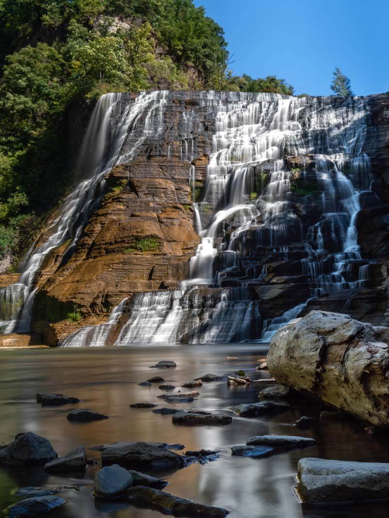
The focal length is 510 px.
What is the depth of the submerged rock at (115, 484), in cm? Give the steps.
Endpoints: (93, 481), (133, 481)
Real span: about 20.5 cm
Span in the image = 133 - 93 = 40 px
Distance from the camera = focal length * real span / span in the image = 510 * 20.5 / 40 = 261.4 cm
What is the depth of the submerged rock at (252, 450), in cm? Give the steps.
Endpoints: (230, 450), (273, 451)
Real span: about 29.2 cm
Span in the image = sqrt((273 - 230)^2 + (451 - 450)^2) = 43 px
Distance from the camera = focal length * real span / span in the image = 510 * 29.2 / 43 = 346.3 cm
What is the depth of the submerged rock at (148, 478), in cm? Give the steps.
Endpoints: (129, 472), (168, 484)
Real span: about 21.8 cm
Span in the image = sqrt((168 - 129)^2 + (484 - 472)^2) = 41 px
Distance from the camera = focal length * real span / span in the image = 510 * 21.8 / 41 = 271.2 cm
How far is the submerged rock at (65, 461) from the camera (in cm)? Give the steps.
Endpoints: (44, 467), (87, 457)
Real span: about 26.2 cm
Span in the image = sqrt((87 - 44)^2 + (467 - 457)^2) = 44 px
Distance from the camera = focal length * real span / span in the image = 510 * 26.2 / 44 = 303.7 cm
